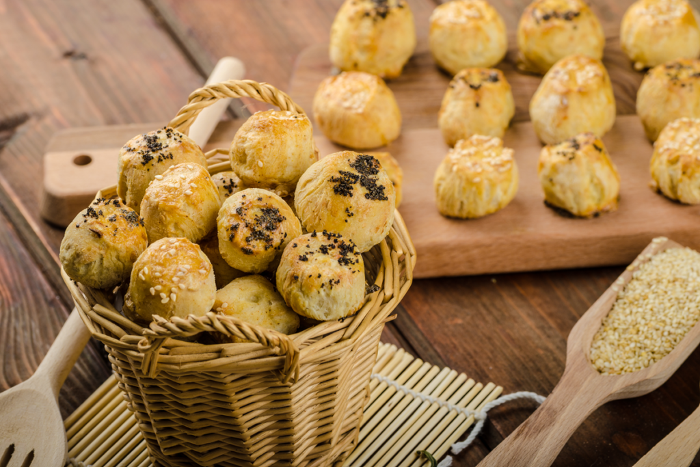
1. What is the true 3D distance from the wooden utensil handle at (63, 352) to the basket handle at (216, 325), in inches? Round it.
approx 6 inches
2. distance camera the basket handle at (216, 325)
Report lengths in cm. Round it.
About 34 centimeters from the camera.
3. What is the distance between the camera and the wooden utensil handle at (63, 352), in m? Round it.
Looks like 0.47 meters.
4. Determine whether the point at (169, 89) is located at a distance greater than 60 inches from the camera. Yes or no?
No.
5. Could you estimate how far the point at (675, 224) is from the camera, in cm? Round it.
Approximately 54 centimeters.
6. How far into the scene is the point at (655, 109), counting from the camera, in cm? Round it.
Estimated at 58 centimeters.
